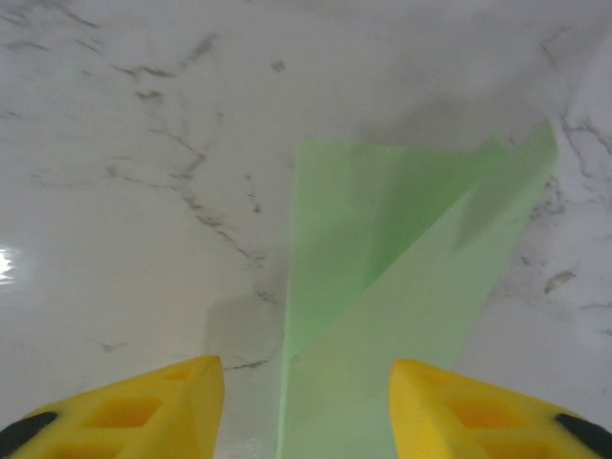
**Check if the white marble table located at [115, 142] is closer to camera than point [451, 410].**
No

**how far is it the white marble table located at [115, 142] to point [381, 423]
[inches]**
That's roughly 4.9 inches.

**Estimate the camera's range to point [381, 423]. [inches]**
Approximately 5.1 inches.

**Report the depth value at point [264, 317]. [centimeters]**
It's about 11.9 centimeters away.

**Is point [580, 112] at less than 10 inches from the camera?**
Yes

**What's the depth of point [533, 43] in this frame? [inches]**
It's about 5.3 inches away.

